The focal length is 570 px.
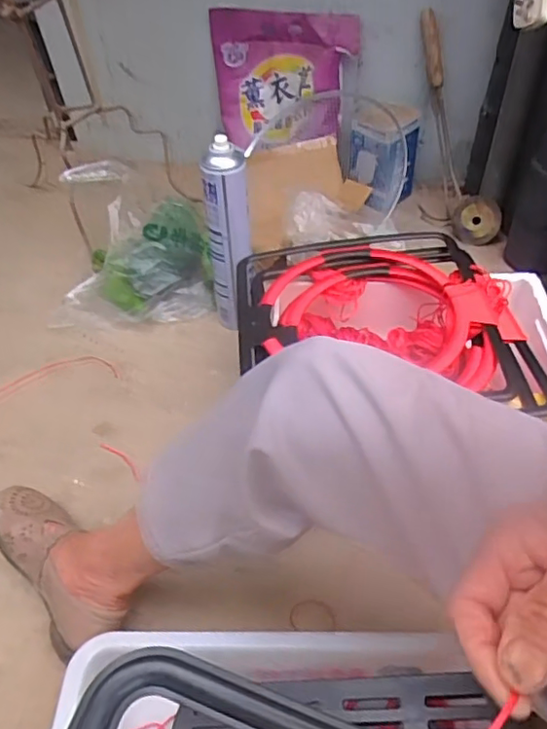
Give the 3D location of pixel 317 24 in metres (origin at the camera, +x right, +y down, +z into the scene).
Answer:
(0.084, -0.644, 1.104)

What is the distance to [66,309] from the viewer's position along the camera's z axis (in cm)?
103.6

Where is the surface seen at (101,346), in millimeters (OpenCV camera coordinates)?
(-303, -32, 1016)

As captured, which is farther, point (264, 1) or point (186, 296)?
point (264, 1)

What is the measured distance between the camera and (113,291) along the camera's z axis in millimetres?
1021

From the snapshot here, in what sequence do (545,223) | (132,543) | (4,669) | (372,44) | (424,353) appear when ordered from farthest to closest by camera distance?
1. (372,44)
2. (545,223)
3. (424,353)
4. (4,669)
5. (132,543)

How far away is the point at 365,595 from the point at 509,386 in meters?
0.302

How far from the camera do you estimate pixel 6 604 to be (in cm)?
69.9

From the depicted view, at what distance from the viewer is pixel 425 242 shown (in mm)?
889

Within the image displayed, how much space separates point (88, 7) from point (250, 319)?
0.852 meters

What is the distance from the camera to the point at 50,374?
0.968 metres

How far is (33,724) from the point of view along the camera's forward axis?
1.985 feet

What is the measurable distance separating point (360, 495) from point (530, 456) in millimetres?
108

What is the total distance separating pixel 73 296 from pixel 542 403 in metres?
0.754

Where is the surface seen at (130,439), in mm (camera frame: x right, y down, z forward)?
(-215, 113, 864)

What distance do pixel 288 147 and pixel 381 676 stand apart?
1.005 meters

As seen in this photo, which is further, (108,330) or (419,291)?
(108,330)

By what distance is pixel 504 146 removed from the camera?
1077 mm

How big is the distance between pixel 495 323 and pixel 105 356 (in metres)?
0.630

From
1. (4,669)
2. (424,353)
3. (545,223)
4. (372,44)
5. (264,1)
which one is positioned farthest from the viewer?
(264,1)

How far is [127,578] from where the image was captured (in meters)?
0.584

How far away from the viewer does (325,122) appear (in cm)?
118.1

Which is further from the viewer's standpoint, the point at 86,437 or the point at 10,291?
the point at 10,291
